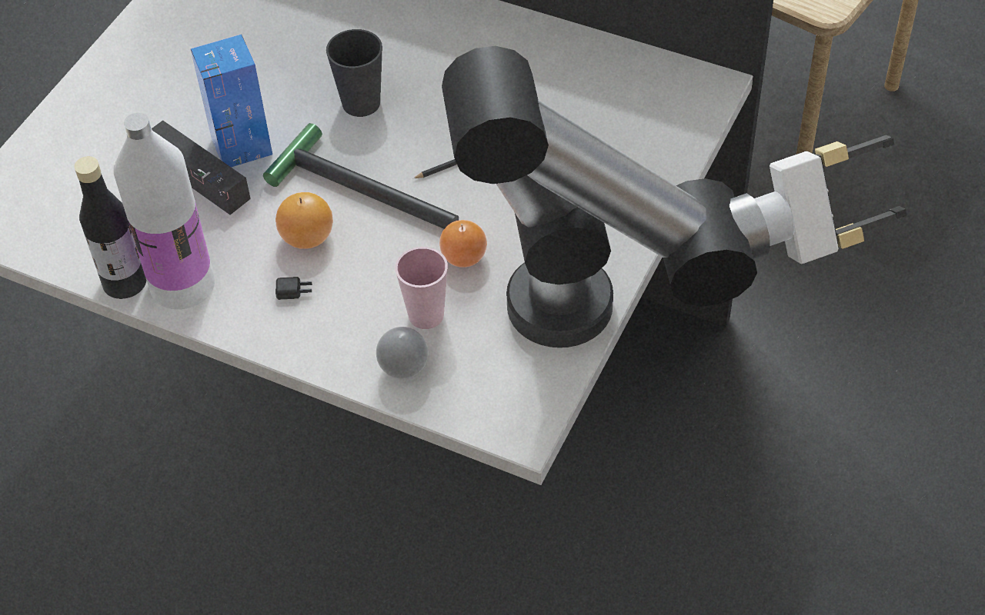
**What's the range from the camera to the hammer at (349, 179), in feet?**
7.5

**What distance is the cup at (423, 285) from the camera at, in feet?**
6.8

**Quick check: how far is the cup at (423, 285) from the hammer at (349, 179), in feet?**
1.0

